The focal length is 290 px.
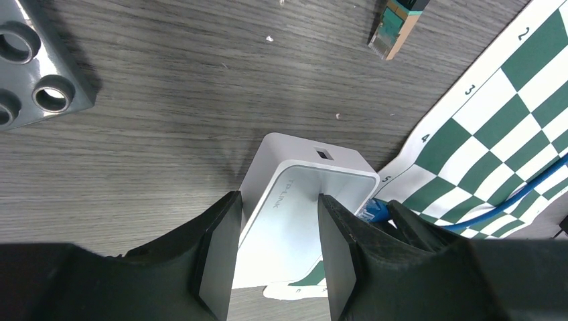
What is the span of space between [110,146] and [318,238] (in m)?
0.120

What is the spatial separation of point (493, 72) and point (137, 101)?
0.193 meters

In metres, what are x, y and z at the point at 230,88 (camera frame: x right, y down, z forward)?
(-0.022, -0.030, 0.120)

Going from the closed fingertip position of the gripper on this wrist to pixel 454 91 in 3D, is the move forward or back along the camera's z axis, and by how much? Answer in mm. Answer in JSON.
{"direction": "forward", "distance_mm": 19}

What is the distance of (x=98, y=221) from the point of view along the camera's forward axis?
5.49 inches

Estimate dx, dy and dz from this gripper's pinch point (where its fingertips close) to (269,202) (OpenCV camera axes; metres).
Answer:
(-0.004, 0.002, -0.010)

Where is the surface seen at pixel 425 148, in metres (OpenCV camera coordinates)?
(0.095, -0.009, 0.194)

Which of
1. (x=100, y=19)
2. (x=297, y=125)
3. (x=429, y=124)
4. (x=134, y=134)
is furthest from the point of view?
(x=429, y=124)

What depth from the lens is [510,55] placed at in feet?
0.543

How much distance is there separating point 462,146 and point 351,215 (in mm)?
151

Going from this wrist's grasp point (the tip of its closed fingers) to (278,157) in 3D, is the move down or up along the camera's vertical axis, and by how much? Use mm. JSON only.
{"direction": "up", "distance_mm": 20}

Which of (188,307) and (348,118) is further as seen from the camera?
(348,118)

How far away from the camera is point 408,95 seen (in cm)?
15.9

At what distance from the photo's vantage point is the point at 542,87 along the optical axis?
19.7cm

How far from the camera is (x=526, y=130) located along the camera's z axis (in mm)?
227

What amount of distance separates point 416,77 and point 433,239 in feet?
0.335

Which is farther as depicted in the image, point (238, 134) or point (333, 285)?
point (238, 134)

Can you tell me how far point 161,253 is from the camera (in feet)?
0.225

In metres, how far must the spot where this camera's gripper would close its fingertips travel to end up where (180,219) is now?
0.056

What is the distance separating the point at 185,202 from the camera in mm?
152

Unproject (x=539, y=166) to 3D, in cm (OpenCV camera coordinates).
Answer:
(25.1, 0.6, 28.2)

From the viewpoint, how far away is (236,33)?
10.7 cm

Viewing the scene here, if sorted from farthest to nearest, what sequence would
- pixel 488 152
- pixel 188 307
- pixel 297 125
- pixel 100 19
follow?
pixel 488 152, pixel 297 125, pixel 100 19, pixel 188 307

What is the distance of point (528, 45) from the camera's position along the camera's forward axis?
0.165m

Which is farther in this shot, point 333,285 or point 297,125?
point 297,125

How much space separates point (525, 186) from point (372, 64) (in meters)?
0.278

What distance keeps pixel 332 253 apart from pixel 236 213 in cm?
4.9
